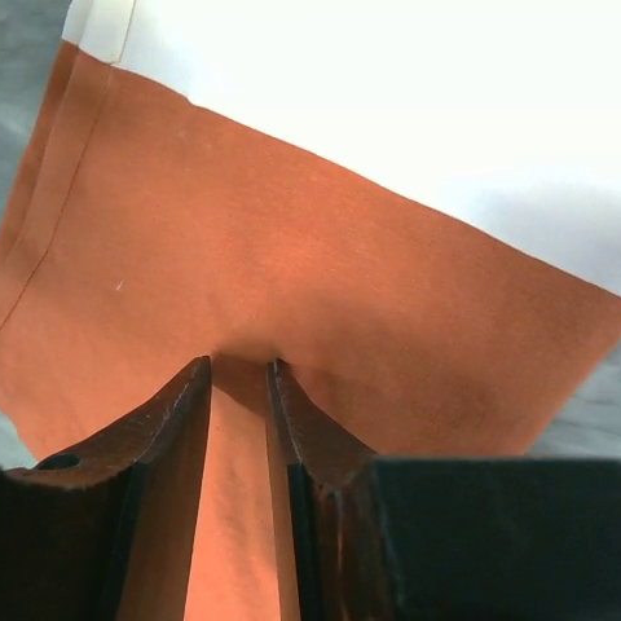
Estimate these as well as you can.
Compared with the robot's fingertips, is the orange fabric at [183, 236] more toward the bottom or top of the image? Top.
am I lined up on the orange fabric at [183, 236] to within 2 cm Nope.
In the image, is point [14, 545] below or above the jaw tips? Below.
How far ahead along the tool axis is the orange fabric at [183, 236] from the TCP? 0.027 m forward.
